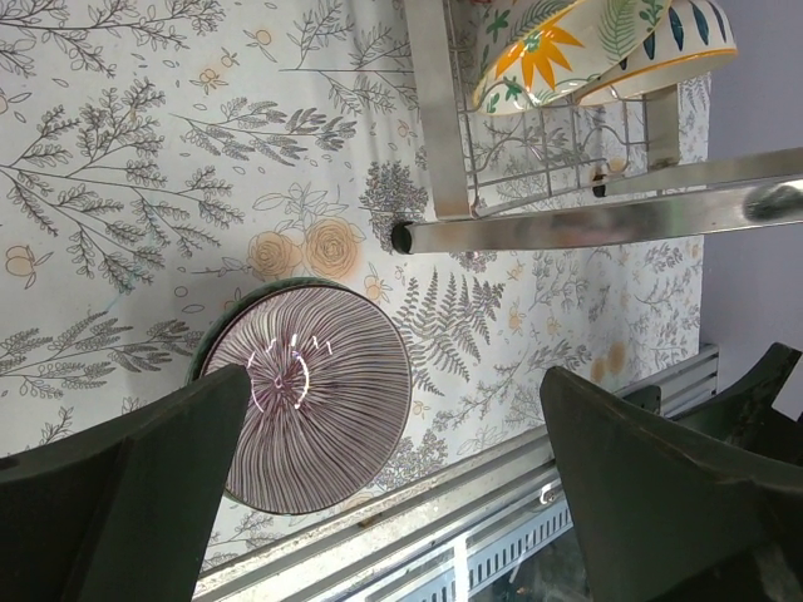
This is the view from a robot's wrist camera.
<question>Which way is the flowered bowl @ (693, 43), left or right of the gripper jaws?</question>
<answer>Right.</answer>
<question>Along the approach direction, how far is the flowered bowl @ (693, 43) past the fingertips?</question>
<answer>25.3 cm.</answer>
